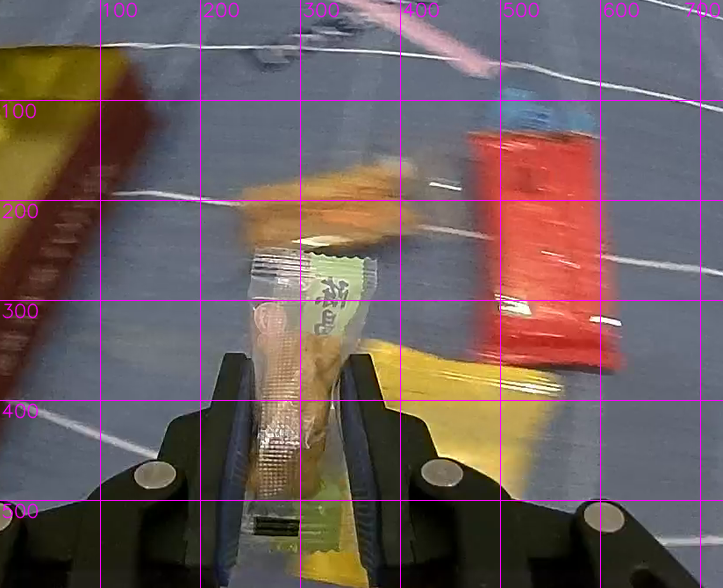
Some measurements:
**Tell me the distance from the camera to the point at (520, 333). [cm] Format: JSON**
{"value_cm": 20.9}

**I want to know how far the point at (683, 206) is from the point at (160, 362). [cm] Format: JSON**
{"value_cm": 26.8}

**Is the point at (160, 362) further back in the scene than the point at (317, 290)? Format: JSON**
{"value": true}

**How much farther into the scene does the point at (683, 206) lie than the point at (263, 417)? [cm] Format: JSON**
{"value_cm": 14.1}

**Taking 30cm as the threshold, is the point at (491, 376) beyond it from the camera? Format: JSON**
{"value": false}

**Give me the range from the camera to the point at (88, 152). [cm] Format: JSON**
{"value_cm": 22.8}

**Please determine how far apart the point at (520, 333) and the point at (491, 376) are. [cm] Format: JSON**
{"value_cm": 2.2}

